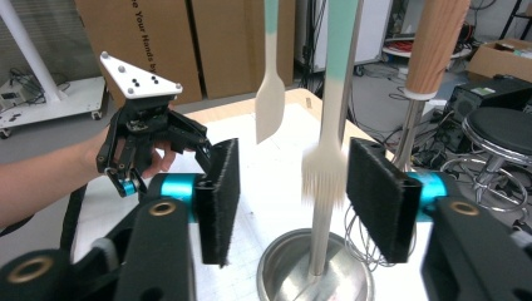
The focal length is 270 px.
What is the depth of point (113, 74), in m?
0.295
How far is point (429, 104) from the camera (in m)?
1.862
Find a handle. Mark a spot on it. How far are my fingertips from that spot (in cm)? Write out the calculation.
Where the fingertips would meet: at (287, 166), depth ≈ 11.2 cm
Handle: at (430, 36), depth ≈ 12.9 cm
Forward = object depth − fingertip depth = 12.9 − 11.2 = 1.7 cm
Right of the fingertips ≈ 7.0 cm
Down from the fingertips ≈ -6.0 cm
Straight-line distance = √(forward² + right² + down²) = √(1.7² + 7.0² + (-6.0)²) = 9.4 cm
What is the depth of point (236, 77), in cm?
216.9
